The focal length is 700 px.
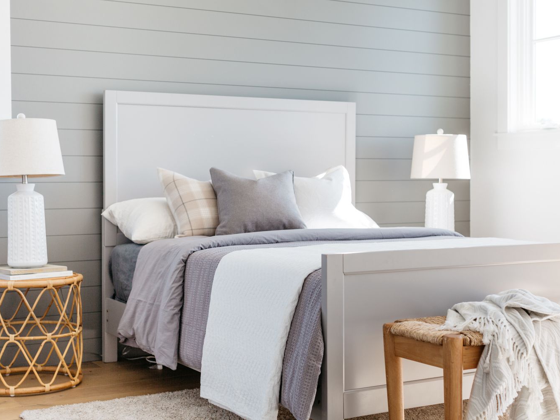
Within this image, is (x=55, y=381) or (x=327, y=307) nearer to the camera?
(x=327, y=307)

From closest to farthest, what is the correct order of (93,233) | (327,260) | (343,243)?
(327,260)
(343,243)
(93,233)

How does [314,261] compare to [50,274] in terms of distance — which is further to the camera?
[50,274]

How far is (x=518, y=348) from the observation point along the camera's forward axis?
6.14 feet

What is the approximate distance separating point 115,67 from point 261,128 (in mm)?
847

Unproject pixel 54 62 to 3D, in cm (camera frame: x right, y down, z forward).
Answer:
(-111, -73, 343)

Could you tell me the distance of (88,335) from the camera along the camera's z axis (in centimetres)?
353

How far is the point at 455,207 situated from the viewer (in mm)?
4562

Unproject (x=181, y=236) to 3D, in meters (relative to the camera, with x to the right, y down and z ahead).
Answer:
(-0.44, 0.12, 3.13)

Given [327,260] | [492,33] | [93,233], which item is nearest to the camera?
[327,260]

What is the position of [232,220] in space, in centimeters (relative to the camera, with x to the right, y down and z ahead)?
(-21, 5, 309)

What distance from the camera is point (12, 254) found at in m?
2.95

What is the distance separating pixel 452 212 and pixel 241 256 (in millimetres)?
2103

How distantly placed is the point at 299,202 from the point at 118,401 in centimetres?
129

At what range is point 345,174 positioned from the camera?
3.77 meters

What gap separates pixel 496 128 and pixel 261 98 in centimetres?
156

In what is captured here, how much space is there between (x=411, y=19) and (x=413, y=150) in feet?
2.83

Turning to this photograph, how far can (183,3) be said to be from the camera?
3732mm

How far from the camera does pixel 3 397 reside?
2851mm

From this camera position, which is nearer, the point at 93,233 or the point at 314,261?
the point at 314,261

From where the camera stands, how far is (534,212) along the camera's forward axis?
13.6 ft

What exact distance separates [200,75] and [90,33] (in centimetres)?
61

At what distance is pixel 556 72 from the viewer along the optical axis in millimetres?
4074
